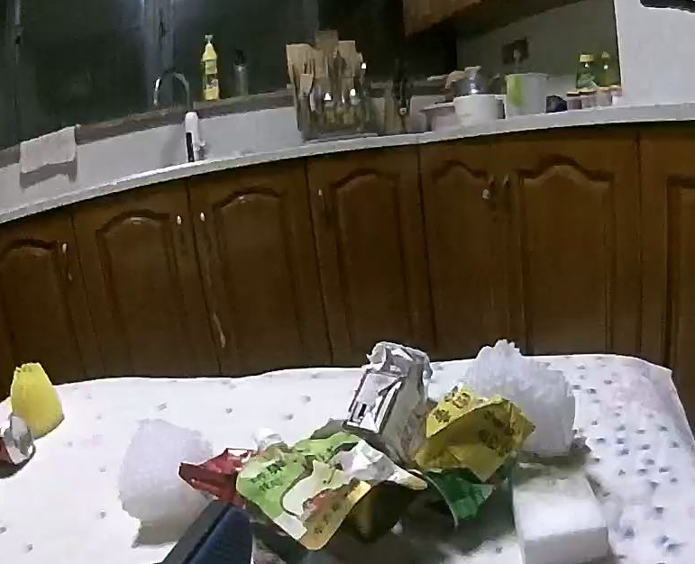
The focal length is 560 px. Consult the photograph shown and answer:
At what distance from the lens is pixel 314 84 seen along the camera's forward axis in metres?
1.953

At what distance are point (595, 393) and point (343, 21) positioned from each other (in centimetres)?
222.1

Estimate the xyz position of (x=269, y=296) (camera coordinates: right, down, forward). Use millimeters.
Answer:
(-236, 41, 1657)

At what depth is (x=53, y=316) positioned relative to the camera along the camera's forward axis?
1473 mm

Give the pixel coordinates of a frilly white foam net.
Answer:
(522, 399)

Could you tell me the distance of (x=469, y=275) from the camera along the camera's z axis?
1.535 m

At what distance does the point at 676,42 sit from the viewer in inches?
40.46

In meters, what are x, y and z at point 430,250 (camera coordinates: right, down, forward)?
(0.262, -0.102, 1.752)

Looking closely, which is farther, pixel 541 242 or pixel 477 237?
pixel 477 237

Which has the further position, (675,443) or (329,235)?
(329,235)

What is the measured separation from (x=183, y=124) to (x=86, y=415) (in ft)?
5.246

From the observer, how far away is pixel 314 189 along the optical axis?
1.650 meters

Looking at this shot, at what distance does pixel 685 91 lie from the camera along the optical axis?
1030mm

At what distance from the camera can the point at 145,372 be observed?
1576mm

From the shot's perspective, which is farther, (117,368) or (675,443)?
(117,368)

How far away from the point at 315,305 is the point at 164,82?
106.5 centimetres

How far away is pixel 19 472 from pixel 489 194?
1202mm

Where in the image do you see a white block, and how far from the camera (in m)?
(562, 525), 0.267 m

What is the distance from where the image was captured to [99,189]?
57.68 inches
